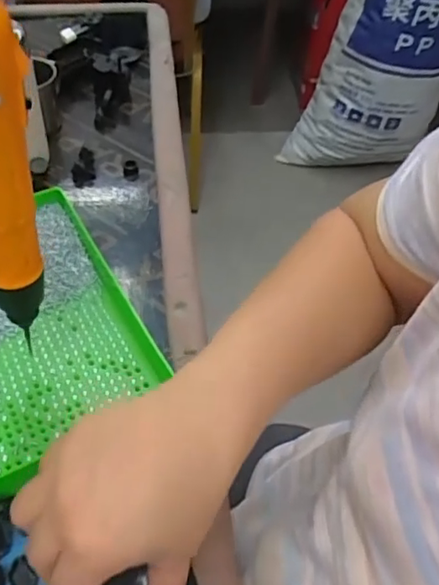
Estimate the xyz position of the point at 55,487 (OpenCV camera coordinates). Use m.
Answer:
(-0.078, 0.092, 0.271)

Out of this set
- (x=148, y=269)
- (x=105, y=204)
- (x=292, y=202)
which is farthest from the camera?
(x=292, y=202)

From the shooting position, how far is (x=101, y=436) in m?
0.27

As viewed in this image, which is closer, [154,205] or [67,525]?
[67,525]

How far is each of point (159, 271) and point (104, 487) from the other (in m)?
0.26

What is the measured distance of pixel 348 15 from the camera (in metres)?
1.75

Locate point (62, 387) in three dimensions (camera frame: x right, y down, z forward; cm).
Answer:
(-11.2, 6.7, 40.2)

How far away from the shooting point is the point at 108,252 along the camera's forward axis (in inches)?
20.29

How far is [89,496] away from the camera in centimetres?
25.7

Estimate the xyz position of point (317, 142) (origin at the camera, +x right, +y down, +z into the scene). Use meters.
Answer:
(0.324, -0.500, 1.905)

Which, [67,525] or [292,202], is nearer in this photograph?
[67,525]

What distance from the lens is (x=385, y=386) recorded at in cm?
33.2

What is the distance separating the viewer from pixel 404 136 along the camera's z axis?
1.82m

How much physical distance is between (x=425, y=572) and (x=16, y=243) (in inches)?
9.31

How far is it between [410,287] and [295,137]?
1.64 meters

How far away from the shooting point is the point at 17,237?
0.932 feet

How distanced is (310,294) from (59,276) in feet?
0.69

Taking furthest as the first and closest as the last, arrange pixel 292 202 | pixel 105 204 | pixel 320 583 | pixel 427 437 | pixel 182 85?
pixel 292 202
pixel 182 85
pixel 105 204
pixel 320 583
pixel 427 437

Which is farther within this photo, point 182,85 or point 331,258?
point 182,85

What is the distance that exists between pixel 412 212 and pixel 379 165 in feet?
6.03

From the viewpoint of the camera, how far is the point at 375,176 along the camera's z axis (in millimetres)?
2070

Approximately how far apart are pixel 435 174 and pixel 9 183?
21.3 cm

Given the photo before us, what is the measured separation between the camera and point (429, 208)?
0.30m
